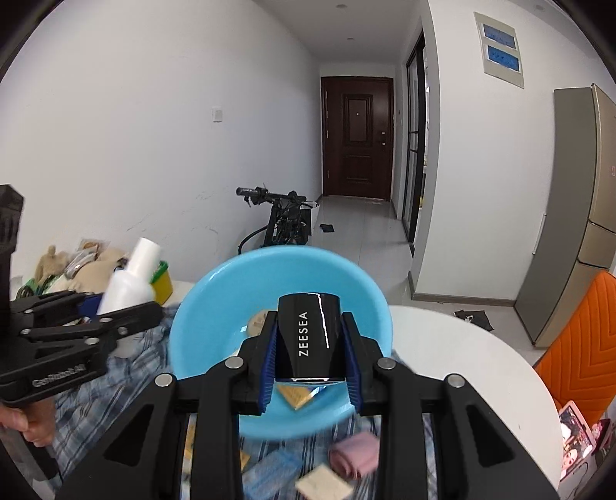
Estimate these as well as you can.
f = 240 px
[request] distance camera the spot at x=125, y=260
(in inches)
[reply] Somewhere near 19.5 in.
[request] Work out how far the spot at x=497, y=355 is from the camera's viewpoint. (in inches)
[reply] Maybe 13.0 in.
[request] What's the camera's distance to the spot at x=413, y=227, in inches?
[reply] About 93.2 in.
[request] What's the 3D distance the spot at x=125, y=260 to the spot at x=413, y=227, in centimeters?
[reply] About 250.8 cm.
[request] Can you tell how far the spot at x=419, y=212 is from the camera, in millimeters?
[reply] Depth: 2268 mm.
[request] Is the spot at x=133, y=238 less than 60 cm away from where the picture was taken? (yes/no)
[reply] No.
